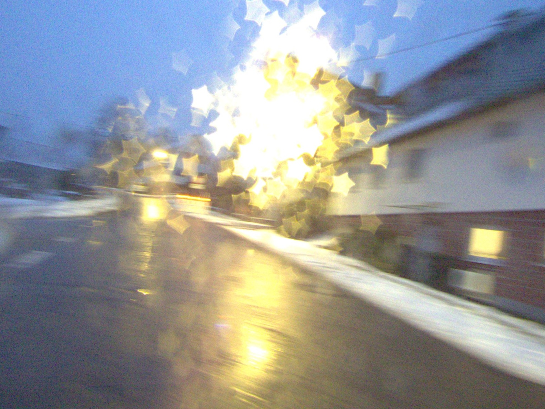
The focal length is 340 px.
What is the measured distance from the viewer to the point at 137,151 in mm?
74806

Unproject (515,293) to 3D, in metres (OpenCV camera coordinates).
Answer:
(5.35, 1.89, 7.66)

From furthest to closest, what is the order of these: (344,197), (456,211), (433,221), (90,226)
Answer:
(344,197), (90,226), (433,221), (456,211)

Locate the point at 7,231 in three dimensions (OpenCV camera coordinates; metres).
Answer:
(-7.02, 0.70, 8.52)

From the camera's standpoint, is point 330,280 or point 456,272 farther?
point 456,272

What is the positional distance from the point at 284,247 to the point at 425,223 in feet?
16.1

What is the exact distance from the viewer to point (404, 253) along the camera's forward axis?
37.4 feet

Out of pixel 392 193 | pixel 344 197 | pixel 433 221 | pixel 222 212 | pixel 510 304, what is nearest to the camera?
pixel 510 304

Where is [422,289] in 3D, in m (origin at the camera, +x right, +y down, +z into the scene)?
(3.42, 1.88, 7.83)

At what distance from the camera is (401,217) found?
1186 centimetres

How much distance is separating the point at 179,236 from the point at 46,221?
1353cm

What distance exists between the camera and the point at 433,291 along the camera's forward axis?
25.1ft

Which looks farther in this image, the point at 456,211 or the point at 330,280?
the point at 456,211

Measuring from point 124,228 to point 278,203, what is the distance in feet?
27.4

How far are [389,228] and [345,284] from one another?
159 inches

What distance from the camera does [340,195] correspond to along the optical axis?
16534 millimetres

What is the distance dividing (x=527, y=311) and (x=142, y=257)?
27.6ft

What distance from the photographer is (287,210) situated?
17.1m

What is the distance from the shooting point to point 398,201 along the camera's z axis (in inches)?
475

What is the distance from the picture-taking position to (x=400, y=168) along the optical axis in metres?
12.3

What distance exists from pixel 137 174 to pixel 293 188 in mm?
54380

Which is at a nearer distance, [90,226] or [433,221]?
[433,221]

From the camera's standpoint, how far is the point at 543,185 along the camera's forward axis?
24.4ft
